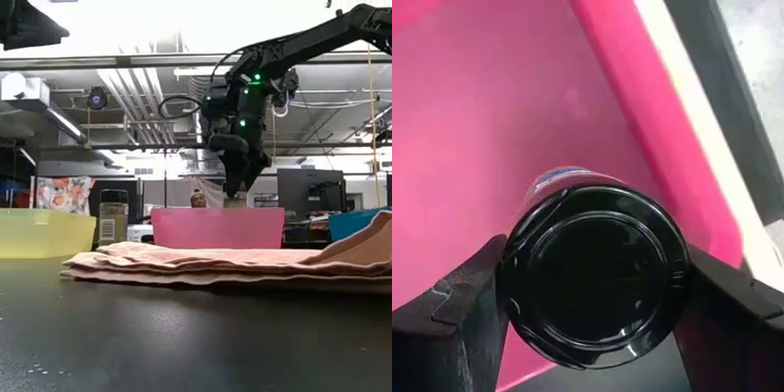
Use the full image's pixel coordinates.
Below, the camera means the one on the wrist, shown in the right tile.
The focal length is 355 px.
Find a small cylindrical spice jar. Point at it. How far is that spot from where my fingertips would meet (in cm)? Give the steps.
Where the fingertips would meet: at (593, 253), depth: about 10.9 cm
Small cylindrical spice jar: at (591, 273), depth: about 8.6 cm
Forward = object depth - fingertip depth = 8.6 - 10.9 = -2.3 cm
Right of the fingertips: about -0.3 cm
Down from the fingertips: about 0.1 cm
Distance = sqrt(forward^2 + right^2 + down^2) = sqrt((-2.3)^2 + (-0.3)^2 + 0.1^2) = 2.3 cm
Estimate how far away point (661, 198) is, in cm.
21.0
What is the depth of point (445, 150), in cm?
20.5
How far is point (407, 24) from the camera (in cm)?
18.5
